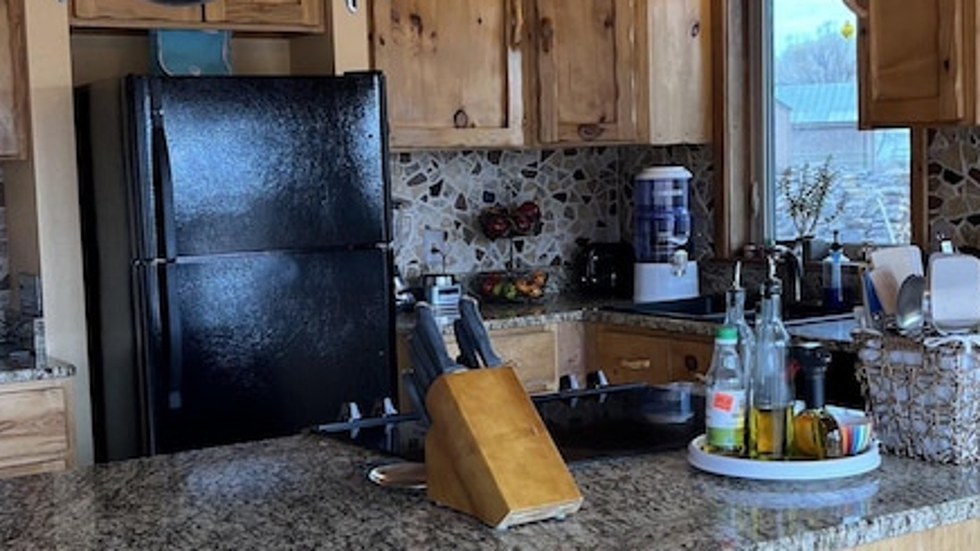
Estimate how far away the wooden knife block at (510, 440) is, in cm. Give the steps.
Edge pixels: (502, 366), (502, 528)
Real size ≈ 23.3 cm
Size in pixels = 528 - 366 = 162 px
Focal length ≈ 1510 px
Depth = focal length · real size / size in pixels = 1510 · 23.3 / 162 = 217.2 cm
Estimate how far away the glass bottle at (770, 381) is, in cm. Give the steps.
Edge pixels: (775, 280), (768, 460)
Real size ≈ 28.2 cm
Size in pixels = √((775 - 768)² + (460 - 280)²) = 180 px
Depth = focal length · real size / size in pixels = 1510 · 28.2 / 180 = 236.6 cm
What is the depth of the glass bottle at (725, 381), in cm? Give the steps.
Edge pixels: (726, 322), (725, 454)
Real size ≈ 20.6 cm
Size in pixels = √((726 - 725)² + (454 - 322)²) = 132 px
Depth = focal length · real size / size in pixels = 1510 · 20.6 / 132 = 235.7 cm
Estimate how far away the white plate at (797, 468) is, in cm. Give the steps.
Edge pixels: (687, 461), (880, 465)
Real size ≈ 29.5 cm
Size in pixels = √((880 - 687)² + (465 - 461)²) = 193 px
Depth = focal length · real size / size in pixels = 1510 · 29.5 / 193 = 230.8 cm
